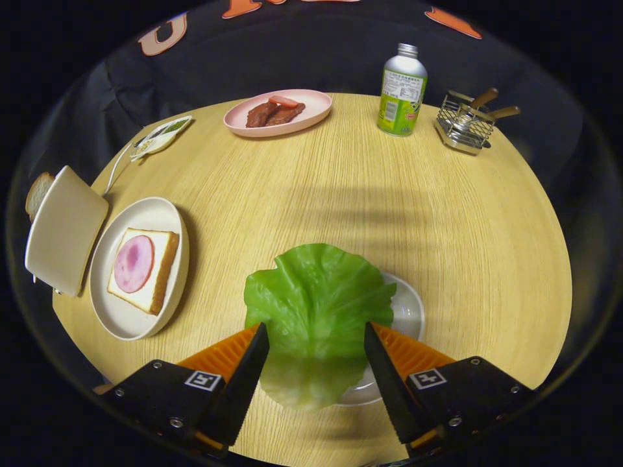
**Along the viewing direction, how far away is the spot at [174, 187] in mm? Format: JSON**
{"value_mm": 285}

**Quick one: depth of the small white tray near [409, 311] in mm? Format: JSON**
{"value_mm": 163}

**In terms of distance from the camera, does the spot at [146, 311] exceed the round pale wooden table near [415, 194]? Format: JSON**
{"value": false}

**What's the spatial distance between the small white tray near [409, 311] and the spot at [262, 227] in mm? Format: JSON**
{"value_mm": 177}

